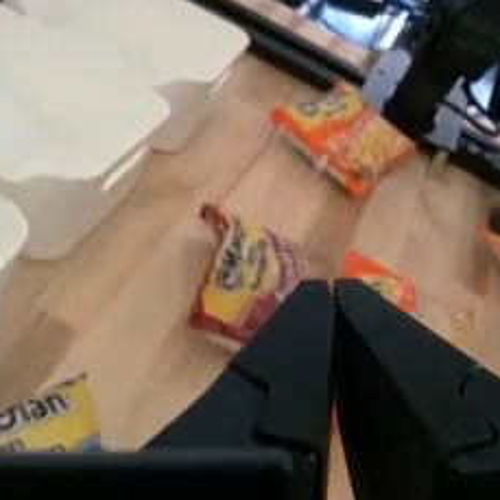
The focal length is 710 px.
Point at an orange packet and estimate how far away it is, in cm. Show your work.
Location: (337, 129)
Edges: (306, 100), (385, 173)
Apparent size = sqrt((385 - 306)**2 + (173 - 100)**2) = 108 px
Actual size ~ 10.6 cm
Depth = focal length * actual size / apparent size = 710 * 10.6 / 108 = 69.7 cm
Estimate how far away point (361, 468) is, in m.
0.09
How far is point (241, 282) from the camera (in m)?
0.47
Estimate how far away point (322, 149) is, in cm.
68.1
